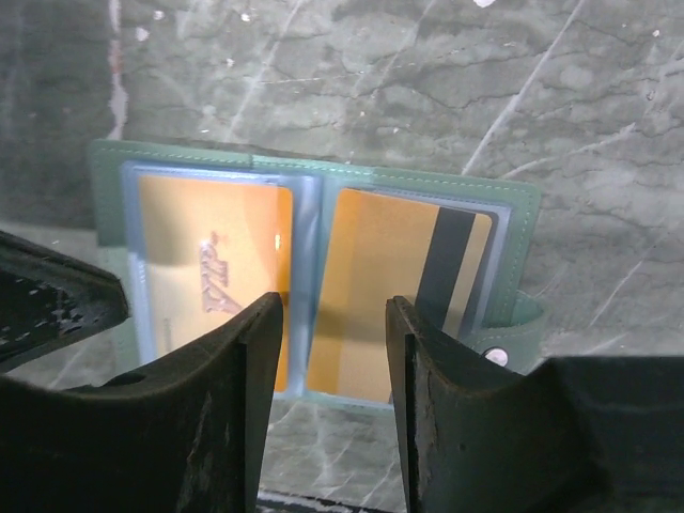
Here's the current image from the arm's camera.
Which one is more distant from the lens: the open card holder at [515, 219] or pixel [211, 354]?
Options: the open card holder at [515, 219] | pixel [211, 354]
the open card holder at [515, 219]
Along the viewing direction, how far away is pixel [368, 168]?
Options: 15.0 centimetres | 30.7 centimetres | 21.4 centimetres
15.0 centimetres
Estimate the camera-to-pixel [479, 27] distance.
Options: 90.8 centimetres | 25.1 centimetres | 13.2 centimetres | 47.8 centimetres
13.2 centimetres
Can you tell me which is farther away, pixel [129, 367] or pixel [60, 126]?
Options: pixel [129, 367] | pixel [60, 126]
pixel [129, 367]
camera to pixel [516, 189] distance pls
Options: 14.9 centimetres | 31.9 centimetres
14.9 centimetres
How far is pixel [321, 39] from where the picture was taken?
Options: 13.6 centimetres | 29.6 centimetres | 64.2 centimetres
13.6 centimetres
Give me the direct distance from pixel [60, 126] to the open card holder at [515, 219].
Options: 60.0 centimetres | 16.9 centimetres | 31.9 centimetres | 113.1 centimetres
16.9 centimetres
